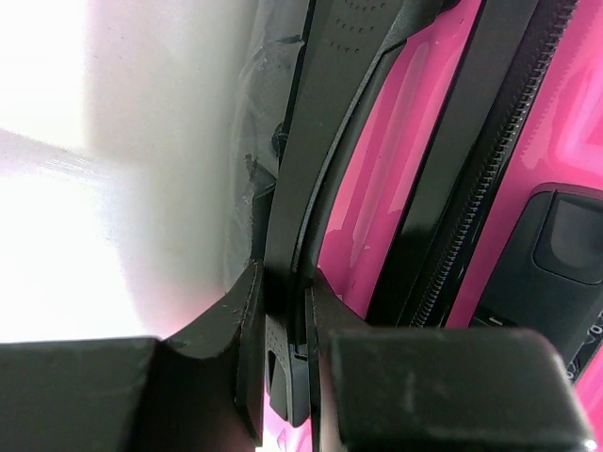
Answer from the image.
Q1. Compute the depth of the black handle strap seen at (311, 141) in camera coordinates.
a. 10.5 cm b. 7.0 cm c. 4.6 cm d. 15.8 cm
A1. a

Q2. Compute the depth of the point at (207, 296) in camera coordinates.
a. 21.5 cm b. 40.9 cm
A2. a

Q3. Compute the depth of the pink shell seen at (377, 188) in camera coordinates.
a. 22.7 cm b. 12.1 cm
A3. b

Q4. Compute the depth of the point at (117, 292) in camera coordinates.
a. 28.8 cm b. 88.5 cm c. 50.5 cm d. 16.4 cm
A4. d

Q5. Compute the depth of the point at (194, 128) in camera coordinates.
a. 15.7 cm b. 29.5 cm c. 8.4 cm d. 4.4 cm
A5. a

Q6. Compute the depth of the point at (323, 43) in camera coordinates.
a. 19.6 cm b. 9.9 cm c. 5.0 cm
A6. b

